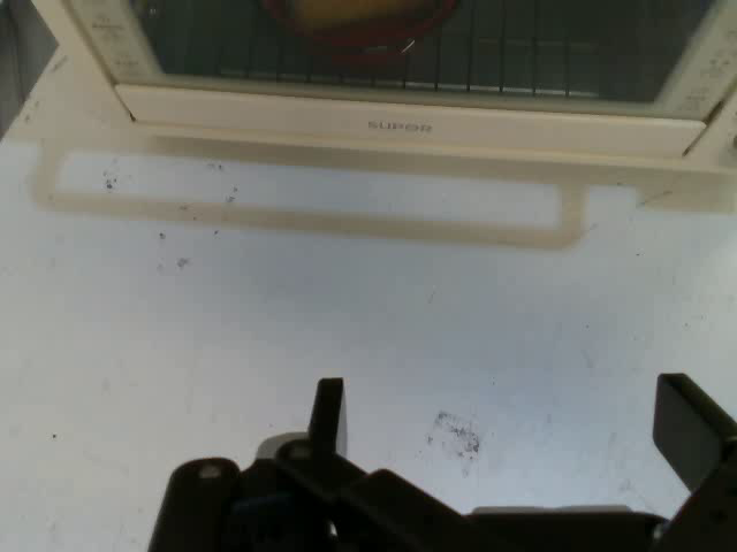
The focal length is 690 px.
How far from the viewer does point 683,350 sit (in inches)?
18.63

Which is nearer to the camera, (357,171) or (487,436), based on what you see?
(487,436)

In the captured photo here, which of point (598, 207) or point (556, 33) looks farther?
point (598, 207)

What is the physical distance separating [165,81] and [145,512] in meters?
0.280

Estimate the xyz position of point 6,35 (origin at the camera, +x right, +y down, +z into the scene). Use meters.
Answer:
(-0.311, -0.206, 0.601)

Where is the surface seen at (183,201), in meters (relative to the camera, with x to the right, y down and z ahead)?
(-0.140, -0.055, 0.527)

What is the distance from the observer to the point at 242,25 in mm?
442

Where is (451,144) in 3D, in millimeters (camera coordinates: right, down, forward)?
(58, -92, 489)

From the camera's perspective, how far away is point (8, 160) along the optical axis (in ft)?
1.803

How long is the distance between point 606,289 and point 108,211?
36.9 centimetres

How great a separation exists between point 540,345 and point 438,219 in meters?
0.118

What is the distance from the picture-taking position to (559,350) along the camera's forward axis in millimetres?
476

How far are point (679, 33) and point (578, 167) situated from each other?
149 millimetres

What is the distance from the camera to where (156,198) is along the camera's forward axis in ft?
1.734

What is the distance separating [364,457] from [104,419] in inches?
6.89

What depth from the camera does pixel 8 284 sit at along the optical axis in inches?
19.89

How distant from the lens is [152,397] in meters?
0.471

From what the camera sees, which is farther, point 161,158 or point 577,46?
point 161,158

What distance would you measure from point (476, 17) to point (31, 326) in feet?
1.195

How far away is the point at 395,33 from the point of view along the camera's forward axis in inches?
17.36

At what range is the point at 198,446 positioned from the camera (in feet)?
1.501
